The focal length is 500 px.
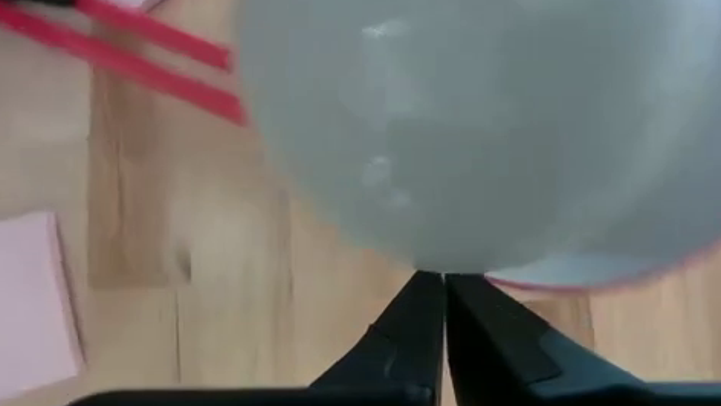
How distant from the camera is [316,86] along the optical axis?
0.098 meters

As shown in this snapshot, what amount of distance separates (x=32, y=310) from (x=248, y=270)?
0.316 feet

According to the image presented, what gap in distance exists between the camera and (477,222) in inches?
3.73

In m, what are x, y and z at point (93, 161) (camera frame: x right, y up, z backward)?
(-0.125, 0.020, -0.248)

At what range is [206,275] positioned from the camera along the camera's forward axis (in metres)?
0.238

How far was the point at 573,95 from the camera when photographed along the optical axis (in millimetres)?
86

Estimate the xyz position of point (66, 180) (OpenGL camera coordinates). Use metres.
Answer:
(-0.137, 0.010, -0.247)

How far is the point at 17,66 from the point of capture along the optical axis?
0.257m

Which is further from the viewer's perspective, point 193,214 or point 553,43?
point 193,214

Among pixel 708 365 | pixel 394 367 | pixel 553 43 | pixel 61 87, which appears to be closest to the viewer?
pixel 394 367

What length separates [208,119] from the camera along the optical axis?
24.9 centimetres

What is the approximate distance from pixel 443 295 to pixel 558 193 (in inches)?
1.15

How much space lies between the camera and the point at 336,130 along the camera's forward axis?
0.098 m

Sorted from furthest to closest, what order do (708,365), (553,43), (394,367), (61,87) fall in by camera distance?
(61,87)
(708,365)
(553,43)
(394,367)

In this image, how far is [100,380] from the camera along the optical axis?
233 millimetres

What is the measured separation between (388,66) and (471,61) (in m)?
0.015

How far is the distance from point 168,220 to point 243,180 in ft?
0.128

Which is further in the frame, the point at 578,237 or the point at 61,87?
the point at 61,87

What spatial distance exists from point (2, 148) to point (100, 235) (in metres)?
0.064

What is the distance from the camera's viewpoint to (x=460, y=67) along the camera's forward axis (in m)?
0.089

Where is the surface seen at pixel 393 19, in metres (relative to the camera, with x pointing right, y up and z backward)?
(0.006, 0.033, -0.090)

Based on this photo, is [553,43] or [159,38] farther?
[159,38]

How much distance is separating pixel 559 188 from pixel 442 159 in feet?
0.075
